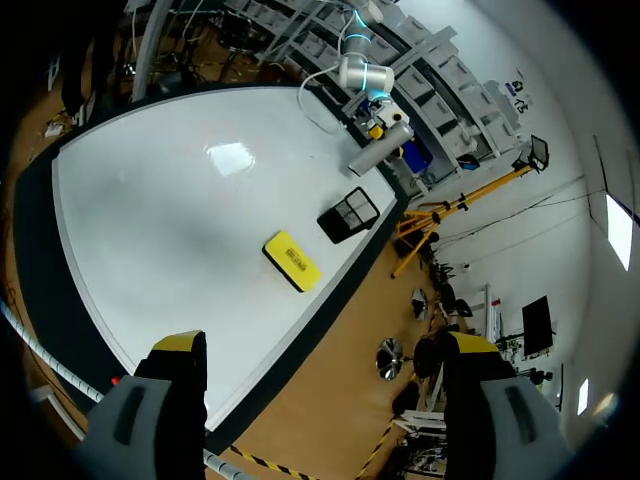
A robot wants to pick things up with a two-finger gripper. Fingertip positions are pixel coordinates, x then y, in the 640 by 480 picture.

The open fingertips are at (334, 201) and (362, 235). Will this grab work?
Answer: Yes

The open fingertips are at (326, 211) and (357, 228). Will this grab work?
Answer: No

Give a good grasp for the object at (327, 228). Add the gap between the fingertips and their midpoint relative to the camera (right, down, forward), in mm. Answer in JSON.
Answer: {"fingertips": [[329, 204], [354, 236]], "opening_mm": 90, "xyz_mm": [37, -53, 464]}

